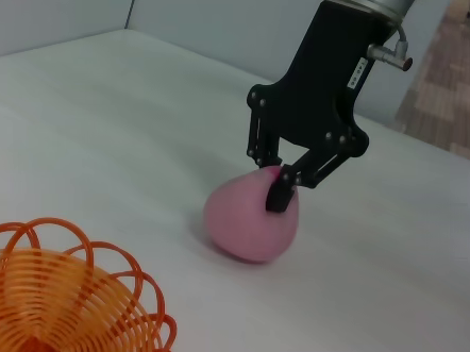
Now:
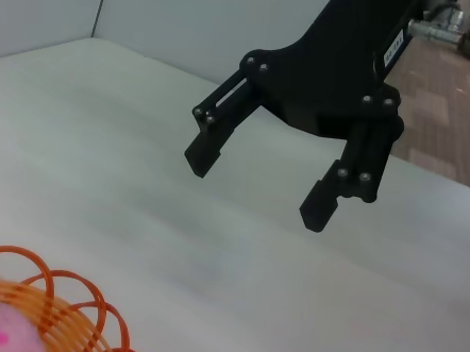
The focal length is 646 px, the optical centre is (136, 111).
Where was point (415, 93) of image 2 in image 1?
[456, 86]
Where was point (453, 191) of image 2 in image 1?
out of view
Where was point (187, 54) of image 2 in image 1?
[220, 44]
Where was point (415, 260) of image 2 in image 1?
[449, 243]
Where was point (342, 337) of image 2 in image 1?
[374, 313]
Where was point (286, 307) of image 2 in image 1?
[318, 284]
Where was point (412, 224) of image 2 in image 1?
[447, 209]
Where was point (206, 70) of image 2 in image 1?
[240, 60]
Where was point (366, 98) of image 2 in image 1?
moved
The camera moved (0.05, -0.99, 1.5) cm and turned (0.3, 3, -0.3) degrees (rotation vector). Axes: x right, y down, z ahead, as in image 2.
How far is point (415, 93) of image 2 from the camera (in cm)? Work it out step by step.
Match in image 1: (456, 86)
Lens distortion: small
With the camera's turn undone = (456, 86) rotated by (-0.3, -3, 0.3) degrees = (415, 91)
Shift in y = 91 - 93 = -2 px, too small to triangulate
Depth: about 341.6 cm
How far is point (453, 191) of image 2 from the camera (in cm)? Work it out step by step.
Match in image 1: out of view, so can't triangulate
Depth: about 73.9 cm
